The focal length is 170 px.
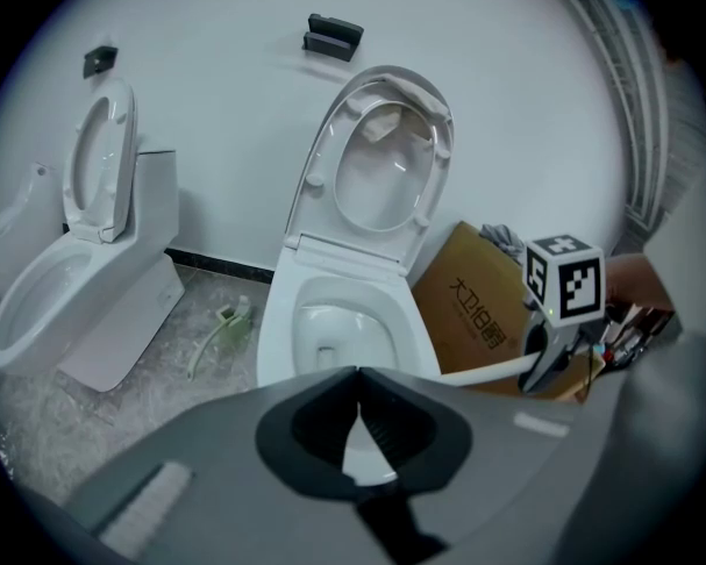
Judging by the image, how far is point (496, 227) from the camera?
0.59 metres

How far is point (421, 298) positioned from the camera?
93.0 centimetres

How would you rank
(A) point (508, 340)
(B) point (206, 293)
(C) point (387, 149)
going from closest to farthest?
(C) point (387, 149) → (A) point (508, 340) → (B) point (206, 293)

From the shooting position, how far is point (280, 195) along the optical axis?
61.6 centimetres

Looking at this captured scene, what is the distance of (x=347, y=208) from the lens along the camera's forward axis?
0.46m

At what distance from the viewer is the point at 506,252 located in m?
0.53

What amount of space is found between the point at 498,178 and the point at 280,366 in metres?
1.08

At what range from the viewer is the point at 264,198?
0.61 m

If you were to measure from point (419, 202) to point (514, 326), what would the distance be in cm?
49.8

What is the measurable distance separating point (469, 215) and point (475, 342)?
596 millimetres

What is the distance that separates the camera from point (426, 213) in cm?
45.4

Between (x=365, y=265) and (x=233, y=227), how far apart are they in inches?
24.46

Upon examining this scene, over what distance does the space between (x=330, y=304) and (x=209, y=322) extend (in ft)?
1.80

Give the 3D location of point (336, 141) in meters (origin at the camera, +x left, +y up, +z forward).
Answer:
(0.036, 0.311, 0.324)

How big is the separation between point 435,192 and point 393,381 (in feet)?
1.64

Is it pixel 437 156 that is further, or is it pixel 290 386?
pixel 437 156

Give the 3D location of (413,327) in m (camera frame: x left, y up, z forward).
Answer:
(-0.140, -0.104, 0.390)

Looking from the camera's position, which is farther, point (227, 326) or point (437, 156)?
point (227, 326)

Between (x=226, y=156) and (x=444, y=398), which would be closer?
(x=444, y=398)

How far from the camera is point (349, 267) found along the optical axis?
46.0cm

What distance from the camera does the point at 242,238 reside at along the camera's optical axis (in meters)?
0.70

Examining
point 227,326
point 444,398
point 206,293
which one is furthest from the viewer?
point 206,293

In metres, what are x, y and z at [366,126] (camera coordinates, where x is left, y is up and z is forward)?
(-0.031, 0.349, 0.314)
